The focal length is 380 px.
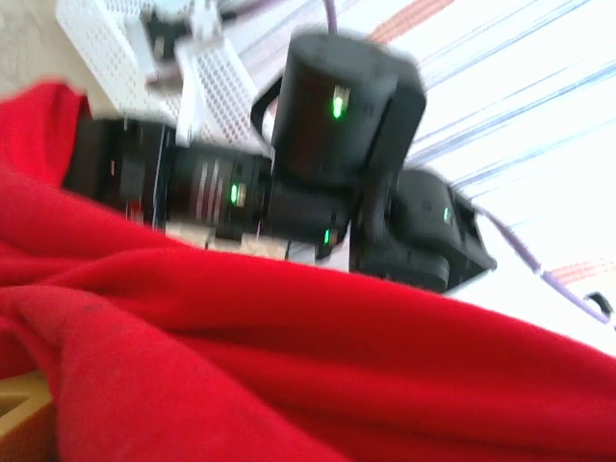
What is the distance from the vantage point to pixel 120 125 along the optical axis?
0.660ft

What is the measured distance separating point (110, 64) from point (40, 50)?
0.269 feet

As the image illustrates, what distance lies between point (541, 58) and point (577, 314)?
0.48 m

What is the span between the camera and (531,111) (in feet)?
2.01

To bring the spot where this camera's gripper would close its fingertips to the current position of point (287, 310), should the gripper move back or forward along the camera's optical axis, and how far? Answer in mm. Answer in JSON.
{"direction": "back", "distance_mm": 17}

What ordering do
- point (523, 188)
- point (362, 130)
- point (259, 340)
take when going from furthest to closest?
point (523, 188), point (362, 130), point (259, 340)

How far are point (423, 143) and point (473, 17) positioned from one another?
0.21m

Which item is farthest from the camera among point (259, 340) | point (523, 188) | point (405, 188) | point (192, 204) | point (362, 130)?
point (523, 188)

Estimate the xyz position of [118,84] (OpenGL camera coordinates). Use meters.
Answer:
(-0.243, 0.189, -0.488)

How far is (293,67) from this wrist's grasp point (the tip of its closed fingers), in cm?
13.4

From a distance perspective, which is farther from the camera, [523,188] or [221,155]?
[523,188]

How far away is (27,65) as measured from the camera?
1.451 feet

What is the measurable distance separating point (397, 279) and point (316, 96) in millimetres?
111

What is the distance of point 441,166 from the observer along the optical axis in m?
0.69

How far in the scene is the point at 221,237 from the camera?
0.23 m

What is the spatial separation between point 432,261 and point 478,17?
563mm

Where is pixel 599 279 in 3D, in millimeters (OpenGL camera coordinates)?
(518, -90, -651)

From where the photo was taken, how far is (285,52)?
0.72 meters

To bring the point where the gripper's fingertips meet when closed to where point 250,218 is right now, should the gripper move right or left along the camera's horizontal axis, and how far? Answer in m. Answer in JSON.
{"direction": "left", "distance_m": 0.032}

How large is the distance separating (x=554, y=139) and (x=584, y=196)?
11.0 cm

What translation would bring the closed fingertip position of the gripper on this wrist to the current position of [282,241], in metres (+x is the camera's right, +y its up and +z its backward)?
(-0.014, 0.027, -0.136)

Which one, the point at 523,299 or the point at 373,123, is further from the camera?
the point at 523,299

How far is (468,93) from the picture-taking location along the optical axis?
2.088ft

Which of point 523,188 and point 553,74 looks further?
point 523,188

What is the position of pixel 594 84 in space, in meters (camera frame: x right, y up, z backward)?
(0.448, 0.223, -0.573)

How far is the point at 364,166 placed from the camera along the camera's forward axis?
200 mm

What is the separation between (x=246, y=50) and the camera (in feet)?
2.45
